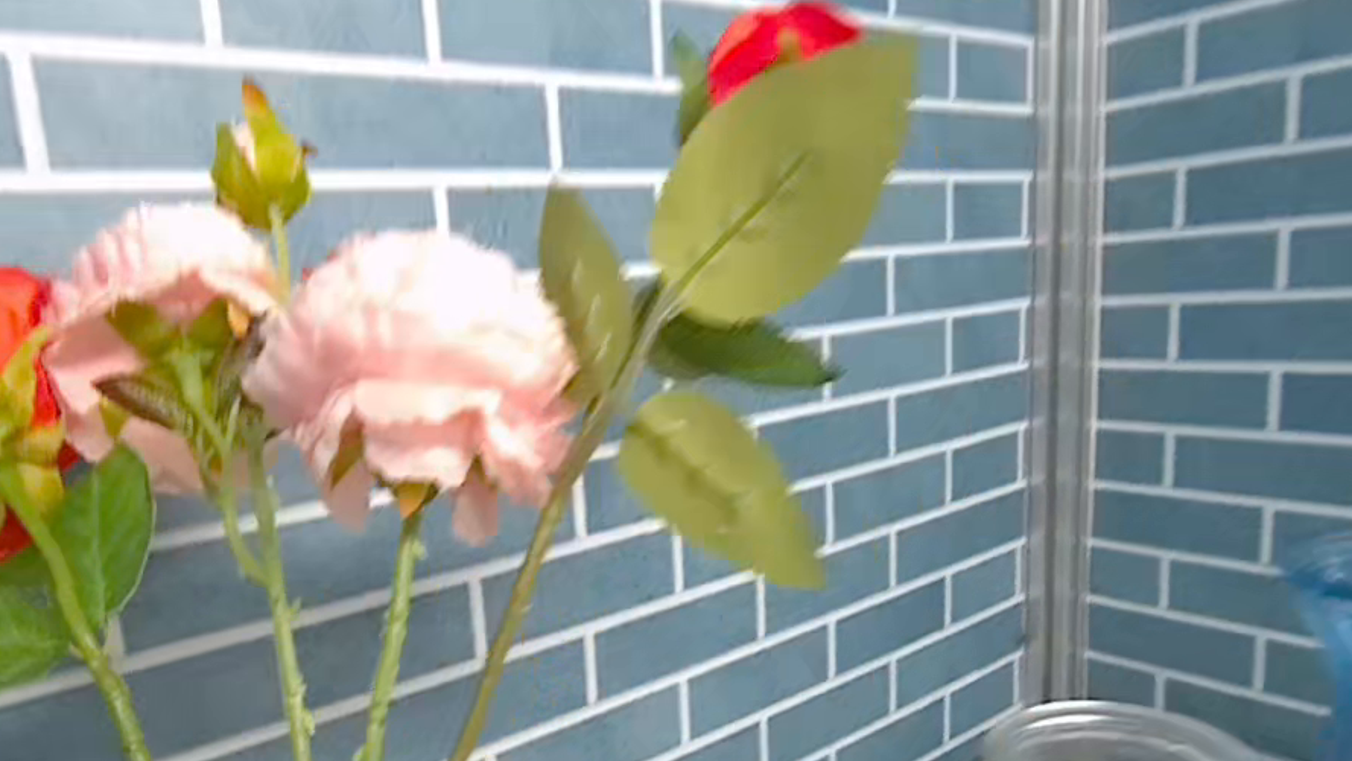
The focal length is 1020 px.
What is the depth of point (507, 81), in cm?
45.7
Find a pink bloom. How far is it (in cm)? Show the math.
Position in the image: (412, 353)
Edges: (334, 255), (503, 493)
Size in pixels = √((503 - 334)² + (493 - 255)²) = 292 px
Physical size ≈ 6.6 cm
Distance from the camera = focal length · physical size / size in pixels = 1020 · 6.6 / 292 = 23.1 cm
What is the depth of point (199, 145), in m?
0.38
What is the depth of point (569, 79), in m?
0.48
